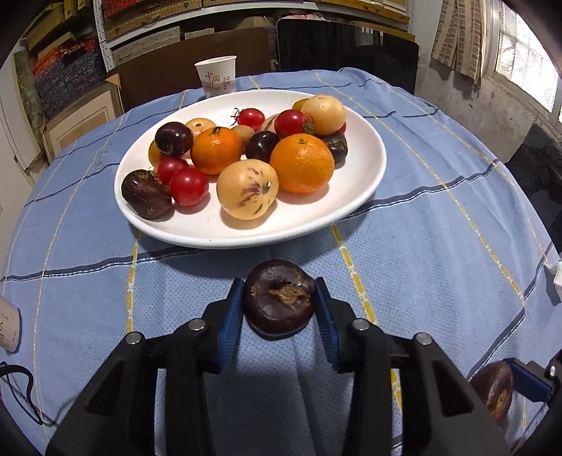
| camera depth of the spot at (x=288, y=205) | 16 cm |
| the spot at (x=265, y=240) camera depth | 11 cm |
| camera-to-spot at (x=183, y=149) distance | 16 cm |
